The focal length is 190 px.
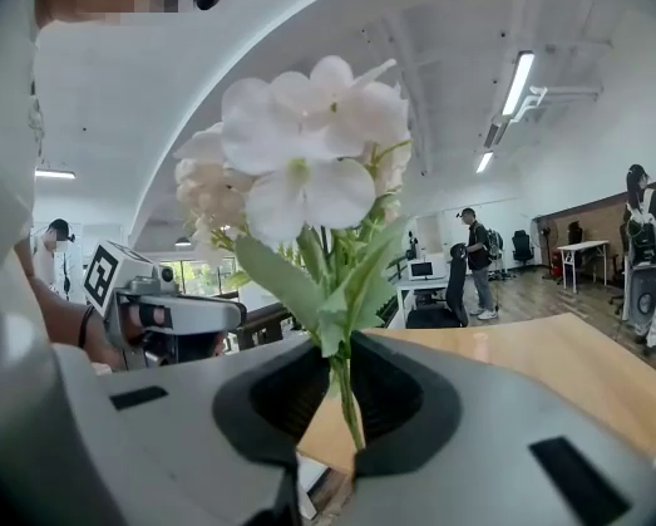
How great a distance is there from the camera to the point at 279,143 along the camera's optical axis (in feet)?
0.25

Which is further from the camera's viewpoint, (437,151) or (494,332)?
(437,151)

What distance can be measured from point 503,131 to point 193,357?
401.9cm

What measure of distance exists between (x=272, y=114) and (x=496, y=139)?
4.05 m

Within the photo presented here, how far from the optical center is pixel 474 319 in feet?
7.47

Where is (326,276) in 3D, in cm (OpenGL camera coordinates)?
(-0.1, -0.7, -9.7)

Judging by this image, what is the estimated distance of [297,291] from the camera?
0.314 ft

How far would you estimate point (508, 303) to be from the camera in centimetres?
235.0

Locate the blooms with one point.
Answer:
(305,162)

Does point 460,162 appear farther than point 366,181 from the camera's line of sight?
Yes

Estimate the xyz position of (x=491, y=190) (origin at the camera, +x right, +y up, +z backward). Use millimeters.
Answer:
(4693, 2004, -4105)

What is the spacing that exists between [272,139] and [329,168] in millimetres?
31

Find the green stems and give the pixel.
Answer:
(345, 396)

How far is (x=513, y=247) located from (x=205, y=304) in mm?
6475

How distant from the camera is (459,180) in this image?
4.55 m

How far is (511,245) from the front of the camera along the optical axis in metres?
3.96

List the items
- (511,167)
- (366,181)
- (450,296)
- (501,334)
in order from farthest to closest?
(511,167) > (450,296) > (501,334) > (366,181)

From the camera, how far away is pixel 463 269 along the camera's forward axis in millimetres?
1426

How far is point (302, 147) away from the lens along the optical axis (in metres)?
0.08
